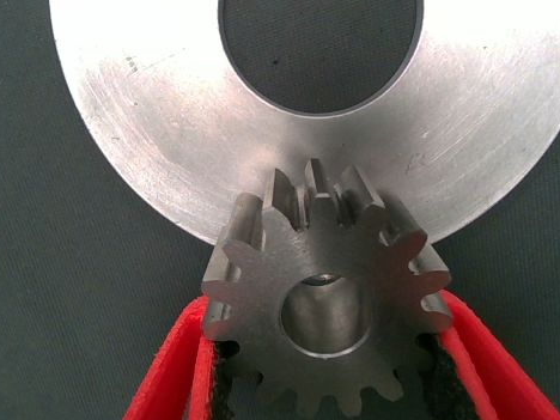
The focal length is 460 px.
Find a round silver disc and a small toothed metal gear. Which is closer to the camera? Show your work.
Round silver disc: pixel (484, 91), depth ≈ 12.1 cm
Small toothed metal gear: pixel (318, 328), depth ≈ 8.2 cm
Comparison: 8.2 < 12.1
Answer: small toothed metal gear
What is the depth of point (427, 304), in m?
0.076
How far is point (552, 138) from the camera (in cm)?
12.4
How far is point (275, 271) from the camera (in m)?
0.073
